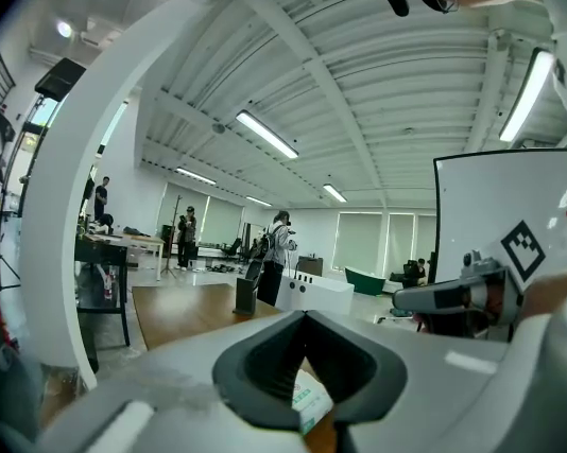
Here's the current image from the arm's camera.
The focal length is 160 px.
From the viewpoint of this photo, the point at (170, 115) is two hundred twenty-two centimetres away.
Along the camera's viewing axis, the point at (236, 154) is three hundred thirty-two centimetres out.
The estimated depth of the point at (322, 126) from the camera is two hundred nine centimetres.
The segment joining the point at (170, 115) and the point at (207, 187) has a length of two hundred forty-six centimetres.
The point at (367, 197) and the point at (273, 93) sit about three hundred fifty-four centimetres from each other.
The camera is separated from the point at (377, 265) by three hundred eighty-nine centimetres.
